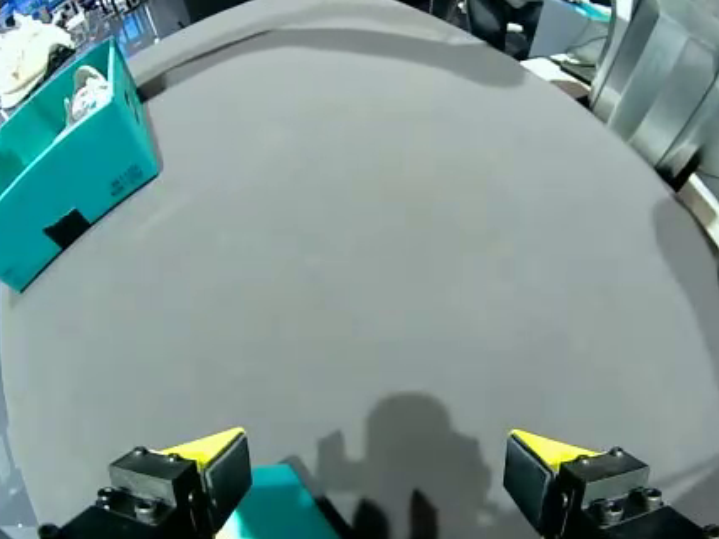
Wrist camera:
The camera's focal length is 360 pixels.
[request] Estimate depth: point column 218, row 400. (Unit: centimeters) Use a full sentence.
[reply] In camera coordinates, point column 218, row 400 has a depth of 28.3 centimeters.
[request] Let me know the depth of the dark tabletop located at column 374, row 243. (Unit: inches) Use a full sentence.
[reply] The estimated depth of the dark tabletop located at column 374, row 243 from the camera is 13.7 inches.
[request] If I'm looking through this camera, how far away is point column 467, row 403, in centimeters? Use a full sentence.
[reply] The estimated depth of point column 467, row 403 from the camera is 26.9 centimeters.
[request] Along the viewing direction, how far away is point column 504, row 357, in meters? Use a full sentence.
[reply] From the viewpoint of this photo, point column 504, row 357 is 0.285 meters away.
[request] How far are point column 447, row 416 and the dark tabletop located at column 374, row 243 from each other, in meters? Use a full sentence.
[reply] The straight-line distance between point column 447, row 416 and the dark tabletop located at column 374, row 243 is 0.175 meters.
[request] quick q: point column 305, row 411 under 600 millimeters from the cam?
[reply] yes
